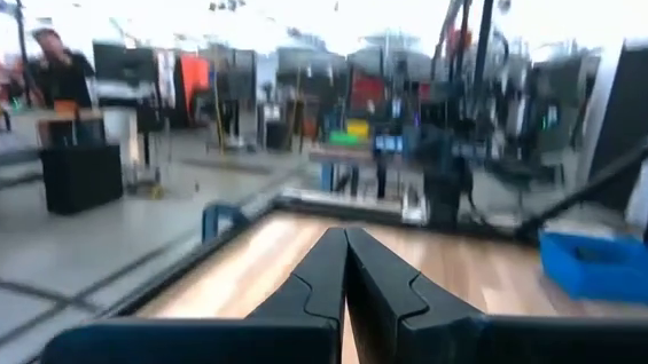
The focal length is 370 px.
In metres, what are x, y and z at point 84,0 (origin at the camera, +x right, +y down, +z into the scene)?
(-2.490, -1.888, 3.735)

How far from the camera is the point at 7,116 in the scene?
2937mm

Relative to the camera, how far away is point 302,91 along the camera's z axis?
451.2cm

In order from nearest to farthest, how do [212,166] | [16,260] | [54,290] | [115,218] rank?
[54,290] < [16,260] < [115,218] < [212,166]

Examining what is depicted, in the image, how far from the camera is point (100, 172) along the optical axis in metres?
3.308

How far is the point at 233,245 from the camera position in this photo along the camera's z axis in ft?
2.091

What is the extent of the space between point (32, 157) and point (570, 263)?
402.1 centimetres

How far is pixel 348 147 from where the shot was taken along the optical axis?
1.983 metres

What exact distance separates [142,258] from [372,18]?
10.697ft

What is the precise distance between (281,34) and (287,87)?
61.2 cm

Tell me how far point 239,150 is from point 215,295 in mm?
4876

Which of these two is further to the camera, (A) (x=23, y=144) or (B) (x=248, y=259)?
(A) (x=23, y=144)

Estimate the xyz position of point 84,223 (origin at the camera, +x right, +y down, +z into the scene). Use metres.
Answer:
(-1.970, 0.344, 2.972)

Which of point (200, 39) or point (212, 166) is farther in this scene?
point (212, 166)

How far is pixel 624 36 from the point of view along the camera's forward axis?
339.7 cm

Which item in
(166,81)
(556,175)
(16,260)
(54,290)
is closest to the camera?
(54,290)

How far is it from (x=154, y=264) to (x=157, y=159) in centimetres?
258.7

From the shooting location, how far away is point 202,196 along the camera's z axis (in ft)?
12.771

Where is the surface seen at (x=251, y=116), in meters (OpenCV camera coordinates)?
(-0.943, -0.857, 4.804)

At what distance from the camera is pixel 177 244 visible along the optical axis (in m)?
2.715

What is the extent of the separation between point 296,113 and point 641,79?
3.399 meters

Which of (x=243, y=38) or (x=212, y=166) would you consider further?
(x=212, y=166)

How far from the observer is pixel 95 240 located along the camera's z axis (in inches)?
105.20
